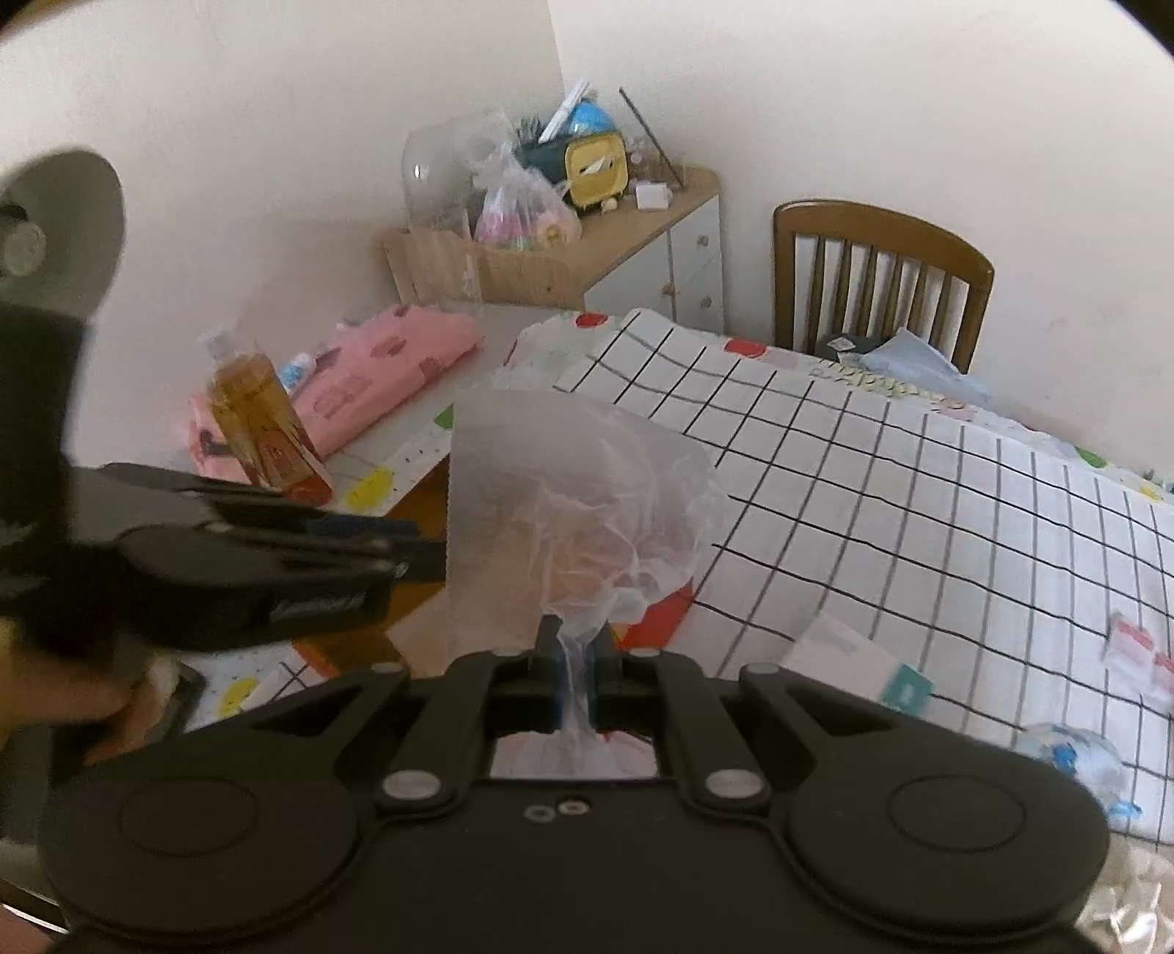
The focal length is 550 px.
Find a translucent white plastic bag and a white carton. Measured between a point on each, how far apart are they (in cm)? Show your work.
Translucent white plastic bag: at (588, 500), depth ≈ 15.9 cm
White carton: at (859, 661), depth ≈ 26.1 cm
Offset across the image ≈ 17.5 cm
Depth offset = 26.1 - 15.9 = 10.2 cm
Straight-line distance = √(offset across the image² + depth offset²) = √(17.5² + 10.2²) = 20.3 cm
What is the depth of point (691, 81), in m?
0.845
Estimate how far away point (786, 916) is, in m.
0.036
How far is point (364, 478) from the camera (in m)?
0.473
